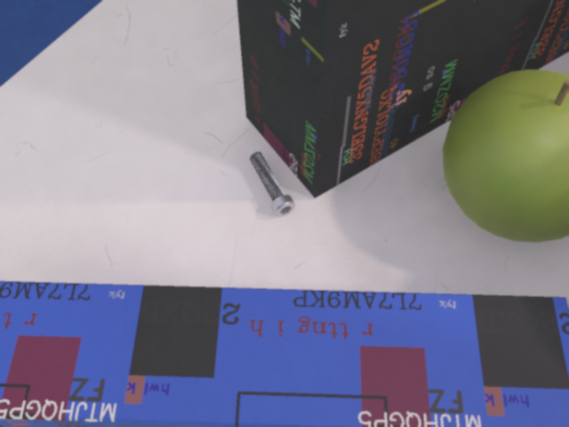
How far does the point at (471,34) lie from the point of view of this shot?
254 mm

For this image, determine the depth of the point at (76,88).
312 mm

I need the depth offset of the bolt at (272,186) relative to the point at (232,411), please.
80 mm

Depth to the point at (188,375), please.
199 mm

From the camera, how far is the point at (375,122)?
260 mm

